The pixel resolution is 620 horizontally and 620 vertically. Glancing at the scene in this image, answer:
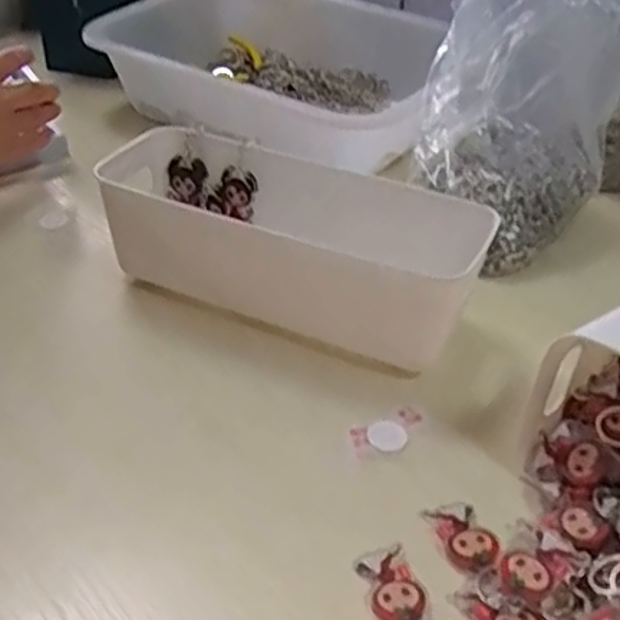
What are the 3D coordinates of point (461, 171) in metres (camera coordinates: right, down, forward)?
(0.109, -0.100, 0.587)

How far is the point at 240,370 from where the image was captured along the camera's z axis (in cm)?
53.8

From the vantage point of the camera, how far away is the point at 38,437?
0.54m

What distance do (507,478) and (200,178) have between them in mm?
299

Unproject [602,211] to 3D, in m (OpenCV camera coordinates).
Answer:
(0.237, -0.080, 0.667)

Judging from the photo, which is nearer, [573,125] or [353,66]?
[573,125]

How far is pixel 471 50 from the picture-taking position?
0.62 meters

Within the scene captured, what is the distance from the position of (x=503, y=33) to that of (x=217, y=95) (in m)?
0.22

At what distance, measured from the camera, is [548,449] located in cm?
43.9

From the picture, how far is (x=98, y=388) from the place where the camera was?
552mm

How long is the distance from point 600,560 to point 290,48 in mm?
624

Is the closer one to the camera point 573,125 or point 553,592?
point 553,592

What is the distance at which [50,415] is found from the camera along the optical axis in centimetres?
54.7

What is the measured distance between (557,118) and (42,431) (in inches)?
17.38

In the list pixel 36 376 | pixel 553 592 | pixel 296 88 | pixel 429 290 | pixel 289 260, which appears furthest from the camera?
pixel 296 88

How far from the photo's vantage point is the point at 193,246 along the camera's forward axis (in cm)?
52.1

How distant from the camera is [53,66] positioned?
0.86 meters

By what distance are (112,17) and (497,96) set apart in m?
0.38

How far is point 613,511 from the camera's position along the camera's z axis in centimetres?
40.0

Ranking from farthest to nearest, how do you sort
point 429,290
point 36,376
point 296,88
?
1. point 296,88
2. point 36,376
3. point 429,290

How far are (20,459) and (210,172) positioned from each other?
0.24m

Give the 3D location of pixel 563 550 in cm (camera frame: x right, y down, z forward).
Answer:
(12.0, 11.4, 39.0)
